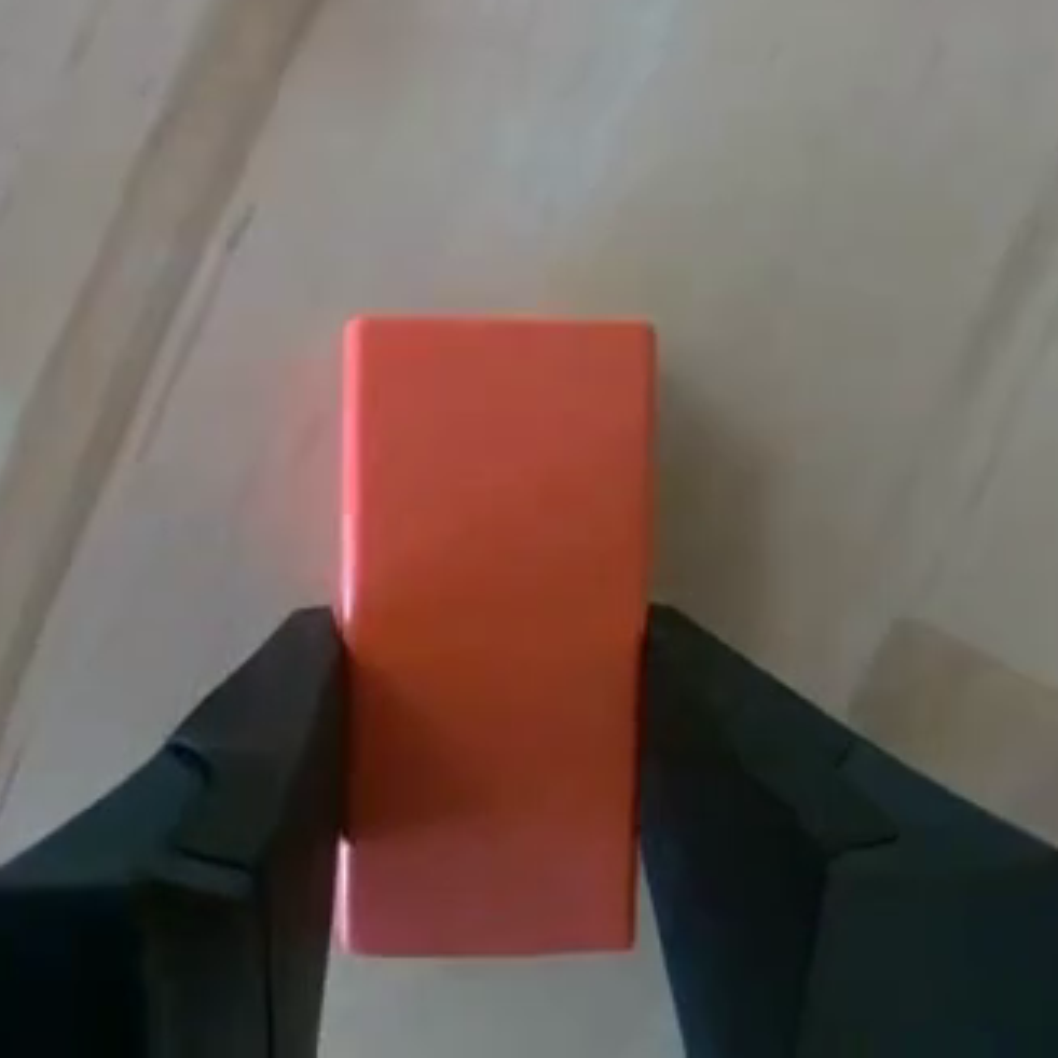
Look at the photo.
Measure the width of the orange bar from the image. 2.6 cm
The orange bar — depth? 9.0 cm
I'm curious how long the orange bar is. 5.5 cm
